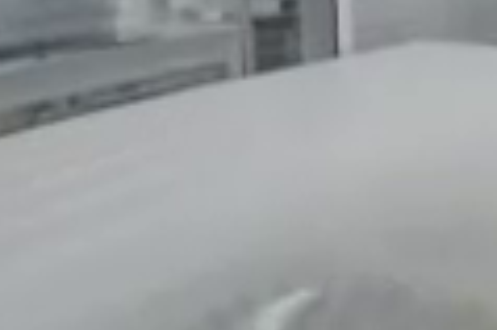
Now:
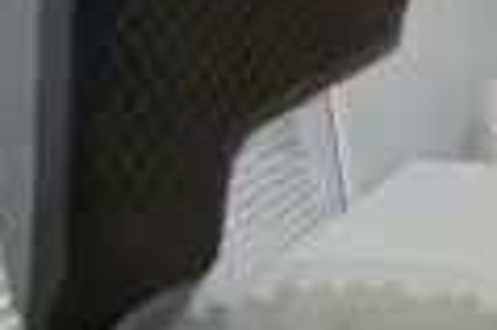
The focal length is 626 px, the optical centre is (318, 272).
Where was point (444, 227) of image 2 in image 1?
[440, 71]
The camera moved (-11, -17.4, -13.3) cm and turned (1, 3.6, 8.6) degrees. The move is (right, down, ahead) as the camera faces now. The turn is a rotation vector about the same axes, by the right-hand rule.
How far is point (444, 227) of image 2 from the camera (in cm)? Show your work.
In image 1: (440, 71)
Lens distortion: too large to triangulate
Estimated depth ≈ 84.3 cm
